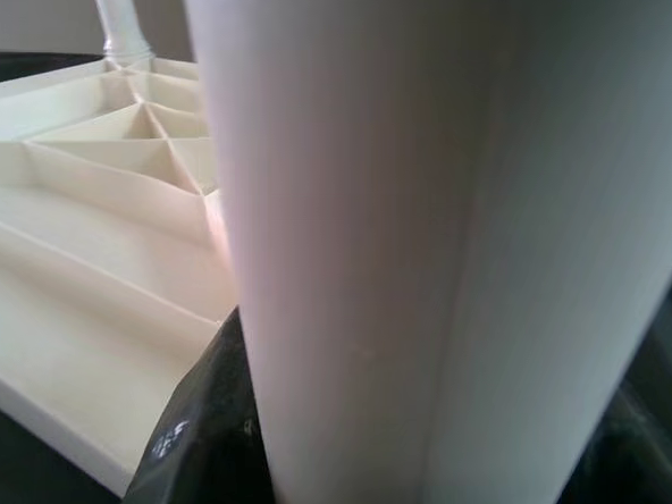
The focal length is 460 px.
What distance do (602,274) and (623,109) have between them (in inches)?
0.77

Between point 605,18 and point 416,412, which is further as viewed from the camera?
point 416,412

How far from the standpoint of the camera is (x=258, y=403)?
62 millimetres

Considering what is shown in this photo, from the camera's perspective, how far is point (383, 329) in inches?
2.21

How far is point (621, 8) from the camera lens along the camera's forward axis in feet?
0.13

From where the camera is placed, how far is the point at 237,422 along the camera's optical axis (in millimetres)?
60

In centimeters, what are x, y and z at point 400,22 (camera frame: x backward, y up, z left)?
(-4.1, 2.1, -0.6)

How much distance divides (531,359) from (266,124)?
4.2cm

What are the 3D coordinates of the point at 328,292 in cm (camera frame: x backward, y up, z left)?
(-5.7, -0.5, 0.1)

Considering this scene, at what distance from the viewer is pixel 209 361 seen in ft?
0.22

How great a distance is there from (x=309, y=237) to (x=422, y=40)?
0.03 meters

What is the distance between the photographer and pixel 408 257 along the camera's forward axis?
5.1 cm

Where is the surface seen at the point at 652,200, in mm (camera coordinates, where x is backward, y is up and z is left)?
(-49, 6, -34)

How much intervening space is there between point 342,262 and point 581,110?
2.9 centimetres

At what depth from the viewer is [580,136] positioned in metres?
0.04

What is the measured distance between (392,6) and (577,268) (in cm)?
3.4

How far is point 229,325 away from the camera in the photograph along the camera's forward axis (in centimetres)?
7.4

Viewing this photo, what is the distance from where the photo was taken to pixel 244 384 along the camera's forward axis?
63 millimetres
